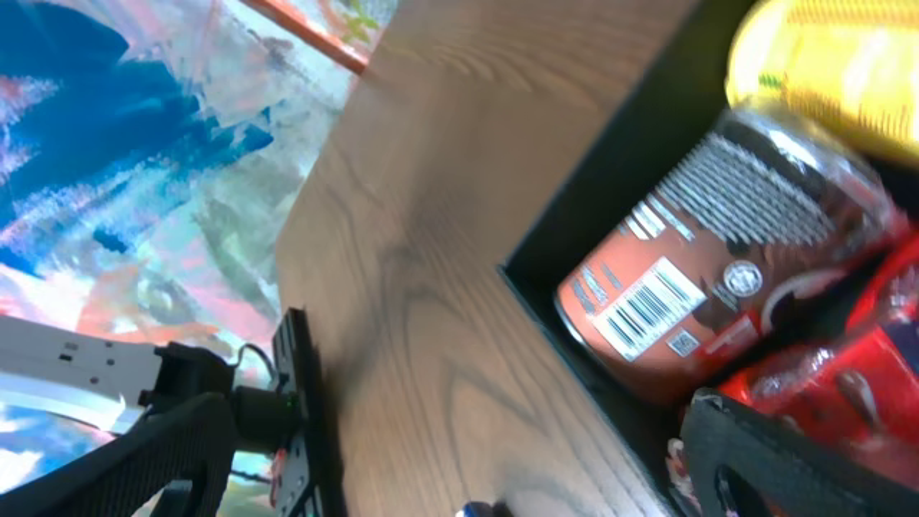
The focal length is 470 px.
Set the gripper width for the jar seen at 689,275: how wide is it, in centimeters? 6.3 cm
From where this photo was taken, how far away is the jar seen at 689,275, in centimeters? 16.0 cm
